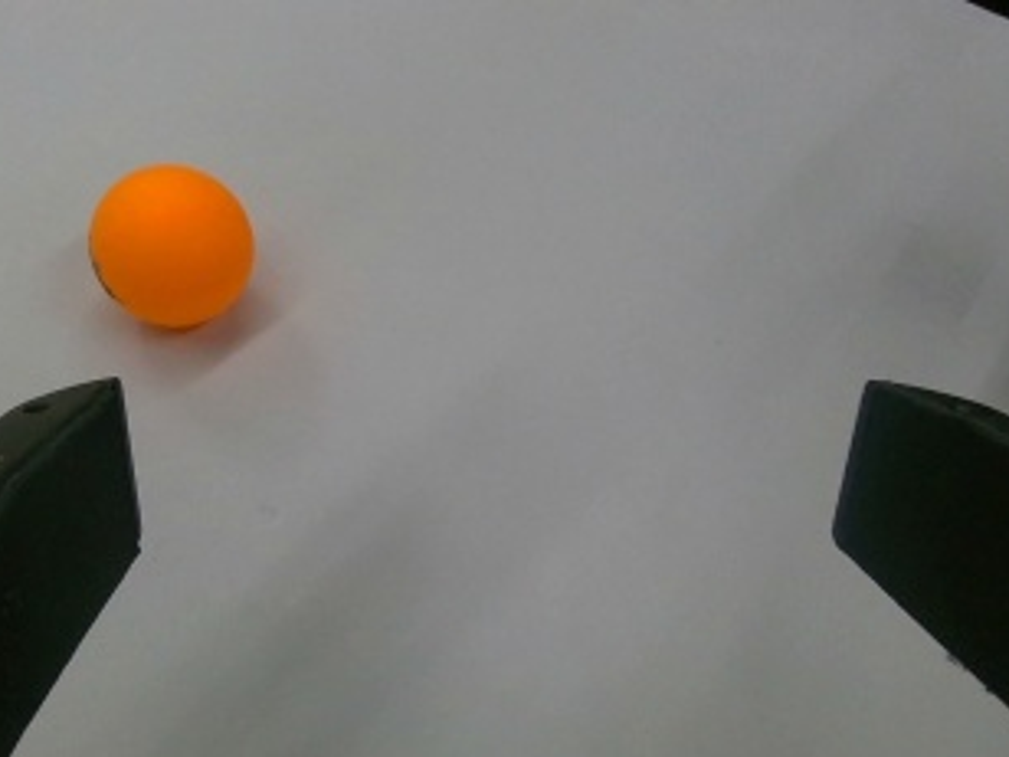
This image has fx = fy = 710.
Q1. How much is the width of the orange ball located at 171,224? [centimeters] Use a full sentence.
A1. The physical width of the orange ball located at 171,224 comes out to 4.0 centimeters.

